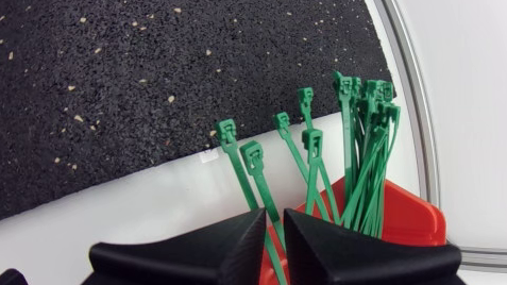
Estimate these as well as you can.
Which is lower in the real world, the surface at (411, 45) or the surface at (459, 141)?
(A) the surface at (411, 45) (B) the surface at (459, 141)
(A) the surface at (411, 45)
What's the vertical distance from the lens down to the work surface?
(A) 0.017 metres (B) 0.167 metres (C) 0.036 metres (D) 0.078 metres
(B) 0.167 metres
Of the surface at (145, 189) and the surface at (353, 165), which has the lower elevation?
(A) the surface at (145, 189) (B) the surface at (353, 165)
(A) the surface at (145, 189)
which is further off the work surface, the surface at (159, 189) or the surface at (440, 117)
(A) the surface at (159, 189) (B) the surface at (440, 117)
(B) the surface at (440, 117)
